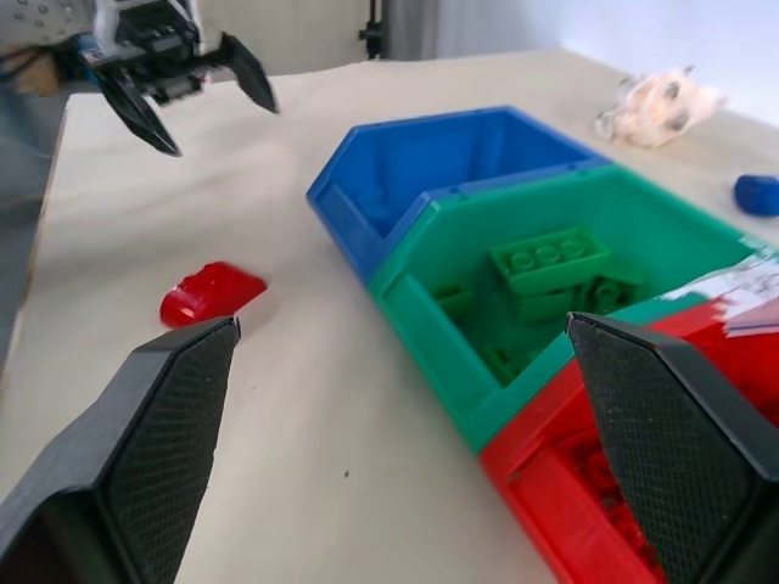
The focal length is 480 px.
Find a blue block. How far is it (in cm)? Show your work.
Position in the image: (393, 167)
Edge pixels: (324, 223), (533, 119)
Span in the image = sqrt((533 - 324)^2 + (223 - 119)^2) = 233 px
True span ≈ 17.3 cm
Depth = focal length * true span / span in the image = 480 * 17.3 / 233 = 35.6 cm
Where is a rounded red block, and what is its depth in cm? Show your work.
Position in the image: (214, 292)
Edge pixels: (163, 323), (248, 273)
Span in the image = sqrt((248 - 163)^2 + (323 - 273)^2) = 99 px
True span ≈ 5.9 cm
Depth = focal length * true span / span in the image = 480 * 5.9 / 99 = 28.6 cm
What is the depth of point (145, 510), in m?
0.062
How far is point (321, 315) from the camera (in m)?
0.298
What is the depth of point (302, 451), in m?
0.228
